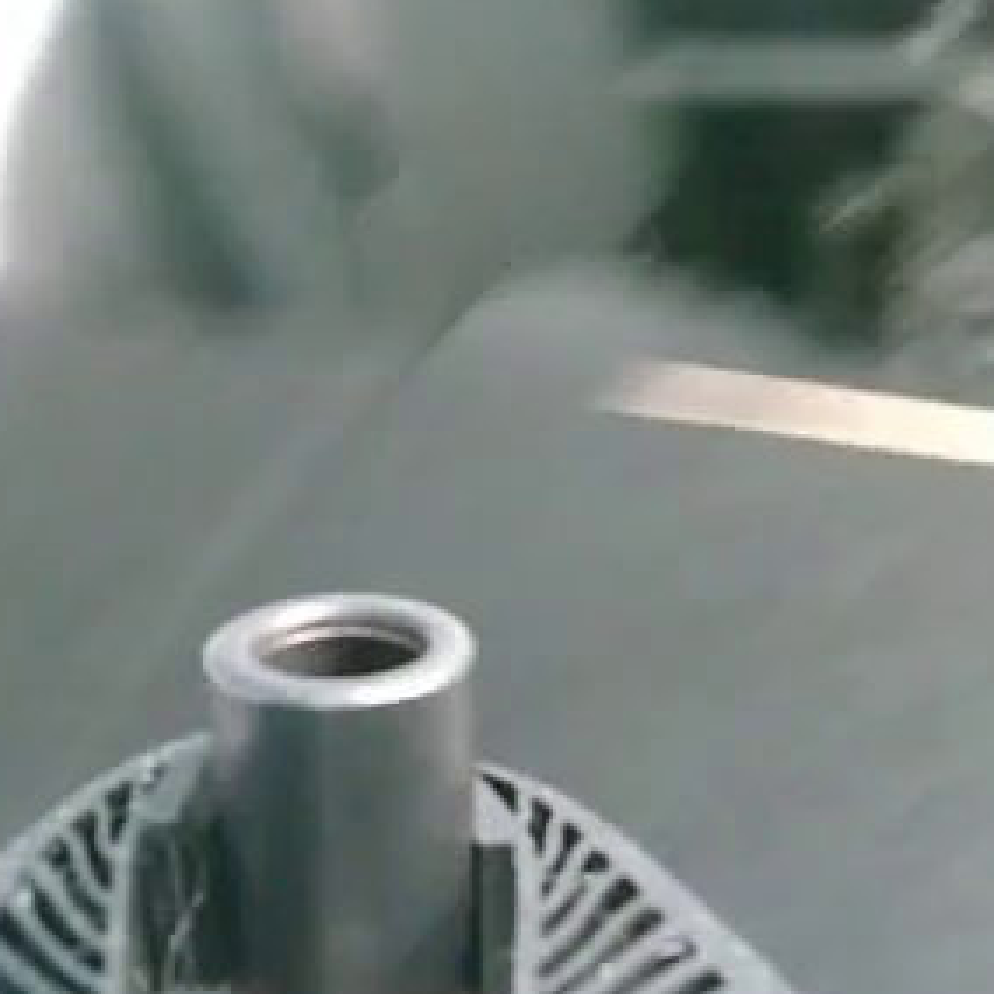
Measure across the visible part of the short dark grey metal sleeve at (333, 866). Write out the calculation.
Real span ≈ 1.8 cm
Edges: (229, 866), (470, 866)
Span in pixels = 470 - 229 = 241 px
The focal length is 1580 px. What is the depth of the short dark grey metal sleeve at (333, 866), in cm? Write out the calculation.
Distance = focal length * real span / span in pixels = 1580 * 1.8 / 241 = 11.8 cm
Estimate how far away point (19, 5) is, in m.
0.79
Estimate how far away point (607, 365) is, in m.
0.54
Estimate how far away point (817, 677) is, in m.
0.42
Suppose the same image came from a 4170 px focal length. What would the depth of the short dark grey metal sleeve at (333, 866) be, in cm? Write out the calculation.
Distance = focal length * real span / span in pixels = 4170 * 1.8 / 241 = 31.1 cm
